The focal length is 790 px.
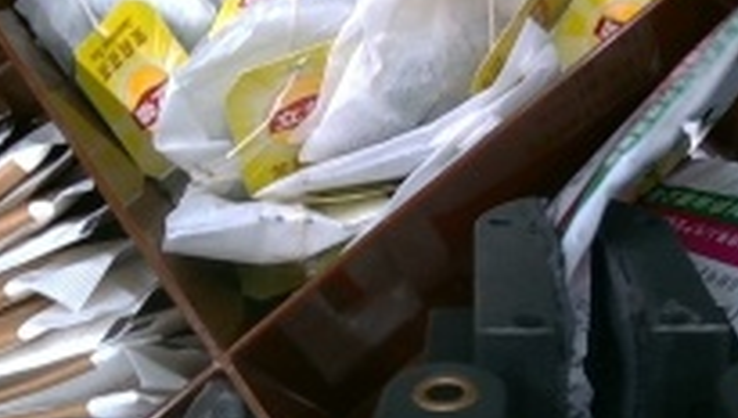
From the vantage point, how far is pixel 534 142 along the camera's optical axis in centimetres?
12.8

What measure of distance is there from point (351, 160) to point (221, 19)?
2.09 inches

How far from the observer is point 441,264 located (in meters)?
0.133

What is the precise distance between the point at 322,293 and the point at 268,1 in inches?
2.10

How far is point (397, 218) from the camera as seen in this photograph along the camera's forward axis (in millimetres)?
120

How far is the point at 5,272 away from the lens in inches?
5.96

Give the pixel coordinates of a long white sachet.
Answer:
[696,84]

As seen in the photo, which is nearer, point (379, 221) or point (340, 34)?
point (379, 221)

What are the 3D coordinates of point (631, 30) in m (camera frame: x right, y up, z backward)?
(0.043, 0.029, -0.122)

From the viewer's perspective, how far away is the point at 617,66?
0.419 ft

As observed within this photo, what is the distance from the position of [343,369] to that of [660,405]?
0.235 feet

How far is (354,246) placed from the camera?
0.391 ft

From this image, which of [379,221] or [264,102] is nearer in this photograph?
[379,221]

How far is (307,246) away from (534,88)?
0.149ft

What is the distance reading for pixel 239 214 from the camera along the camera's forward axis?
133mm

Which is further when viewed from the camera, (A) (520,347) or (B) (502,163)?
(B) (502,163)

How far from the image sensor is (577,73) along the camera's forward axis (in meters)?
0.123

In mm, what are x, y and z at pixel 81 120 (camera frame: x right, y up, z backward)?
(-54, 17, -162)
